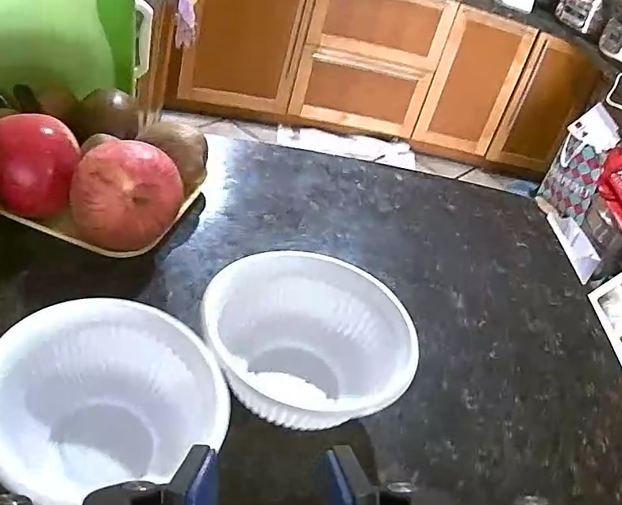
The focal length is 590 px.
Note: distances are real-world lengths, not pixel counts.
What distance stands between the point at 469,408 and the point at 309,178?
272mm

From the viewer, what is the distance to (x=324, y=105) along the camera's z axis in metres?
2.666

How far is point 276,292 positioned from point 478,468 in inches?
7.00

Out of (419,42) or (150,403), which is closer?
(150,403)

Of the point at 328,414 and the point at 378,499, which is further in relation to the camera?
the point at 328,414

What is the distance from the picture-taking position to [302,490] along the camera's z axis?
0.321 m

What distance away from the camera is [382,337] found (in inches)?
14.39

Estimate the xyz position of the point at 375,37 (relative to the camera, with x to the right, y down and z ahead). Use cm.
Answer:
(28.5, -93.5, 244.3)

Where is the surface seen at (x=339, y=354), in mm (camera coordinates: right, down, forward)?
(19, 68, 390)

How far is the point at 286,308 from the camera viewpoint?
0.392 metres

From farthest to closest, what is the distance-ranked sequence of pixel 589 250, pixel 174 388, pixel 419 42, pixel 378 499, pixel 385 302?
pixel 419 42, pixel 589 250, pixel 385 302, pixel 174 388, pixel 378 499

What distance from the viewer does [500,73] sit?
2540 mm

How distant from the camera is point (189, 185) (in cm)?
49.4

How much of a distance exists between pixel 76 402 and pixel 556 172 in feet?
8.449

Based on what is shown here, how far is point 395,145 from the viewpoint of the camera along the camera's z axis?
2811 millimetres

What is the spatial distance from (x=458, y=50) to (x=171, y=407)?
98.15 inches

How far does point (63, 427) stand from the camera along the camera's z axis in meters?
0.308

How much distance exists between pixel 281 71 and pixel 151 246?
226.7 centimetres

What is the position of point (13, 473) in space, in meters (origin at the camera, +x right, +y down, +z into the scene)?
(-0.134, 0.097, 0.229)

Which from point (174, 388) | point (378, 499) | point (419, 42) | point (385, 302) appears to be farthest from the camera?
point (419, 42)

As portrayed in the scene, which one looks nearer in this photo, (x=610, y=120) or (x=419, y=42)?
(x=610, y=120)

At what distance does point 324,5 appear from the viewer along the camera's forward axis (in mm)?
2337

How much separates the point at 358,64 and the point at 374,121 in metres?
0.306
